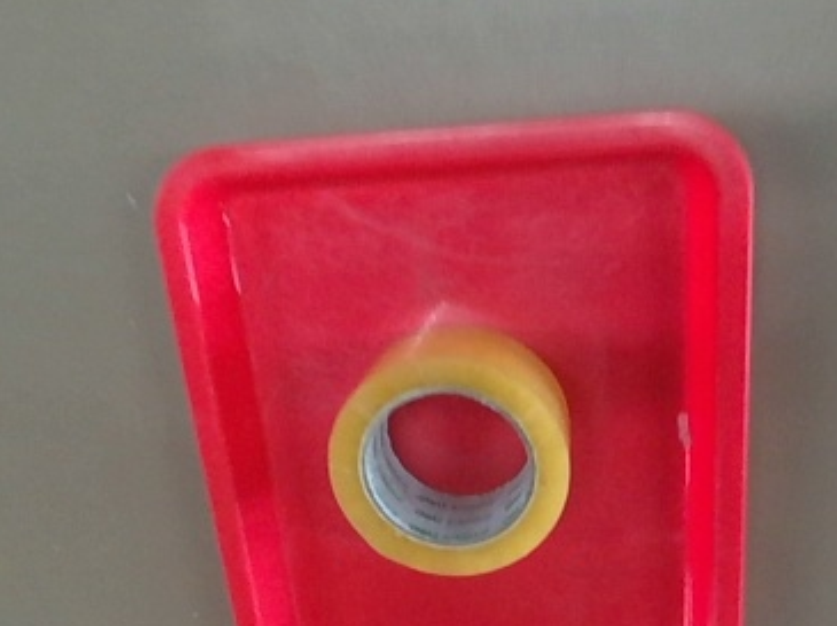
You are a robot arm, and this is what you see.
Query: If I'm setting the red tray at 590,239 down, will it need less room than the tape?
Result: no
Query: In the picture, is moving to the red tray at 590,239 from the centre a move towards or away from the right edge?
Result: towards
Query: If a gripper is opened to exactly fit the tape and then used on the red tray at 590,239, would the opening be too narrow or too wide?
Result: too narrow
